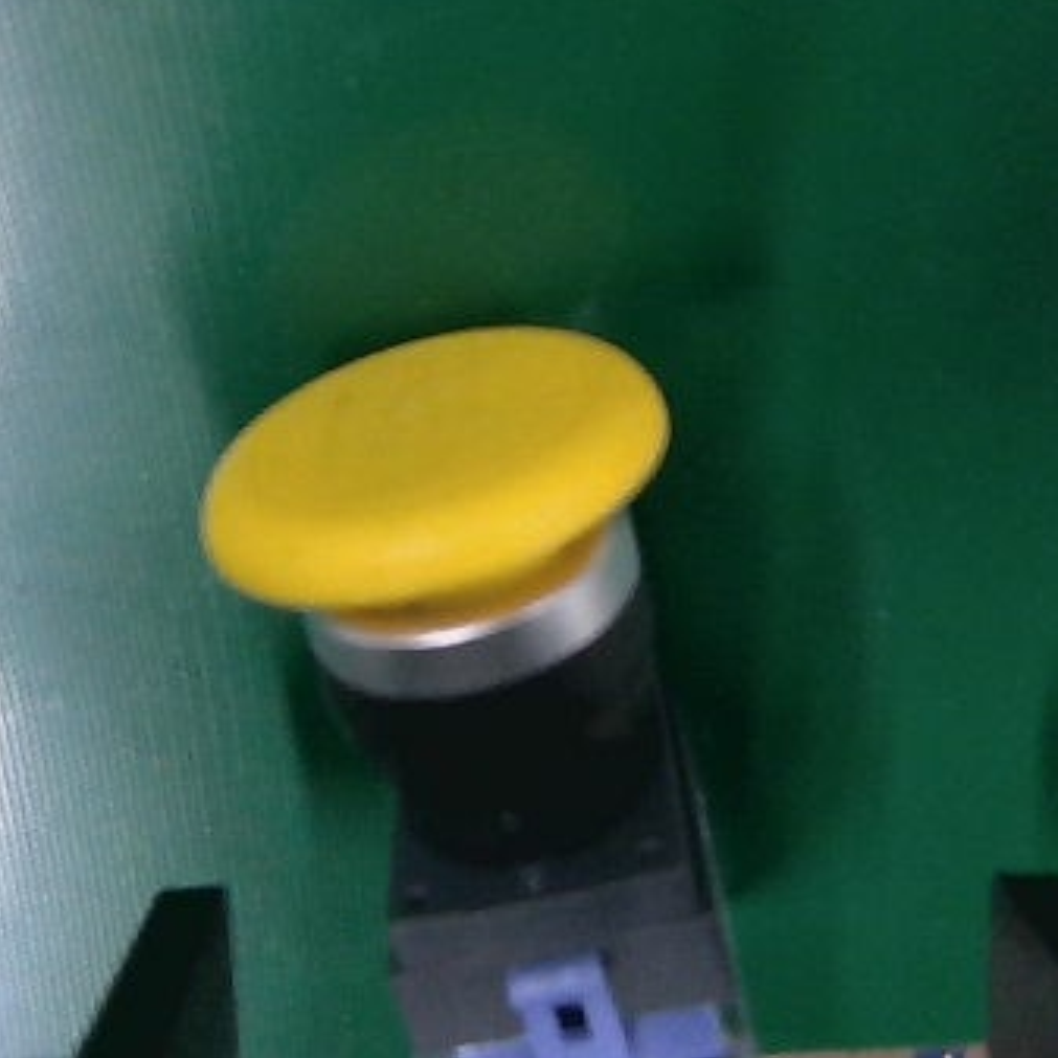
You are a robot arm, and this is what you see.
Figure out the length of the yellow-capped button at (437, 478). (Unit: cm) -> 3.7
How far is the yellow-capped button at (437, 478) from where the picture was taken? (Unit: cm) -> 11.4
